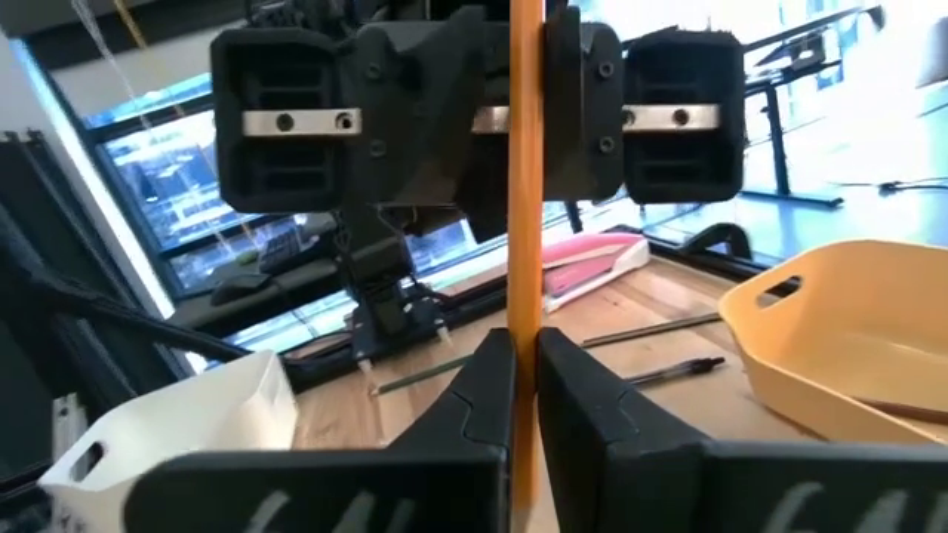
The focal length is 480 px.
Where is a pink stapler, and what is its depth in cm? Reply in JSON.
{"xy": [587, 259], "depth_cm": 61.4}
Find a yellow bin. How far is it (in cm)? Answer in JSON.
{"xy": [845, 342], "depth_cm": 37.3}
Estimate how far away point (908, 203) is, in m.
2.443
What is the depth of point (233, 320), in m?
0.904
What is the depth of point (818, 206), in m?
2.759
